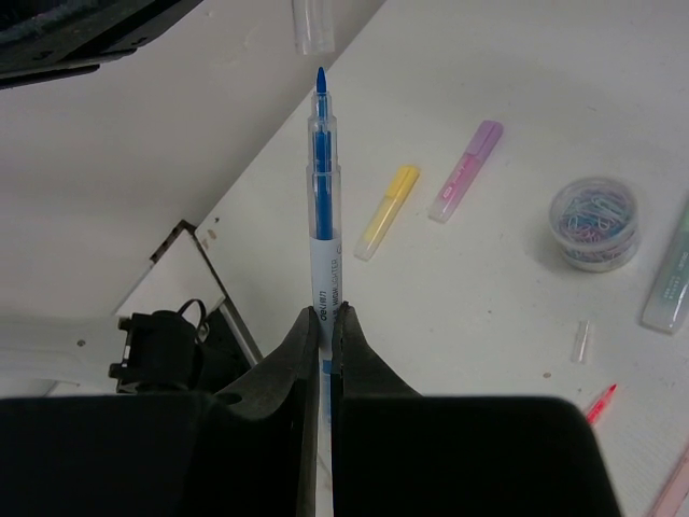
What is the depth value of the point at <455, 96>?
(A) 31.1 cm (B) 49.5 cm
B
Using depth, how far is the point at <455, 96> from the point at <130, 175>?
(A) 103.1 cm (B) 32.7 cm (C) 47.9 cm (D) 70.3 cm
C
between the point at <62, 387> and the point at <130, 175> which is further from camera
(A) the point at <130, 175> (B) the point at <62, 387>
B
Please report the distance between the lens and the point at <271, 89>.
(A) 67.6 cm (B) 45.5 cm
A
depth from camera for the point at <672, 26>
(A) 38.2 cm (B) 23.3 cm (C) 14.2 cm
A
